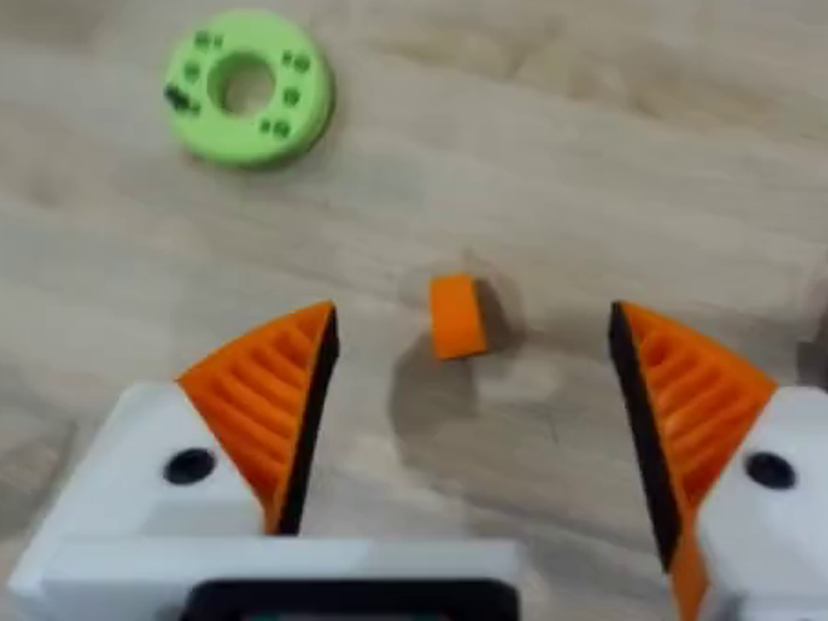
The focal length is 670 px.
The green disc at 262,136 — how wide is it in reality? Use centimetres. around 8.9 cm
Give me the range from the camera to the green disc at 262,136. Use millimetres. around 355 mm
